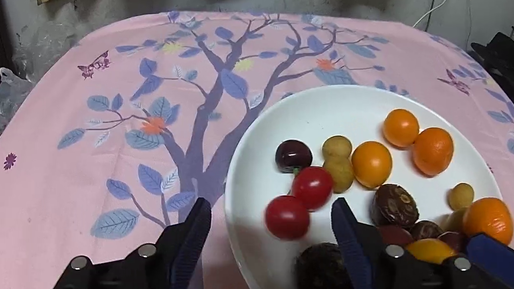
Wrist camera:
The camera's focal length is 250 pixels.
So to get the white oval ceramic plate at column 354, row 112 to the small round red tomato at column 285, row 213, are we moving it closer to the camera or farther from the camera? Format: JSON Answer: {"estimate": "closer"}
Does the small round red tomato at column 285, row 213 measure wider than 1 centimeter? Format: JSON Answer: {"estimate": true}
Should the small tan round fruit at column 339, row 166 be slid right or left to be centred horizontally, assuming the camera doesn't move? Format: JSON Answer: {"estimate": "left"}
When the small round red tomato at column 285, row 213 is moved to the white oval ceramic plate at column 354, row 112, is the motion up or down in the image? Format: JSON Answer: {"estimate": "up"}
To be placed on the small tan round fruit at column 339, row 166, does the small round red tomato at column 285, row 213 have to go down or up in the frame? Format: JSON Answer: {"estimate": "up"}
